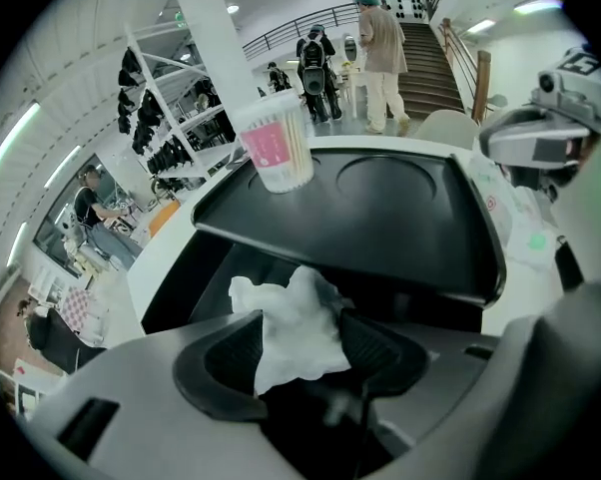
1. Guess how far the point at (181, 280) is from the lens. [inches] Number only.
5.5
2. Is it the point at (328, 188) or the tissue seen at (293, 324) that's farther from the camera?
point at (328, 188)
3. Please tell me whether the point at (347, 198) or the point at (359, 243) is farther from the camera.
point at (347, 198)
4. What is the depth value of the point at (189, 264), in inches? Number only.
5.8
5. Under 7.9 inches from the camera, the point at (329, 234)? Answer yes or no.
Yes.
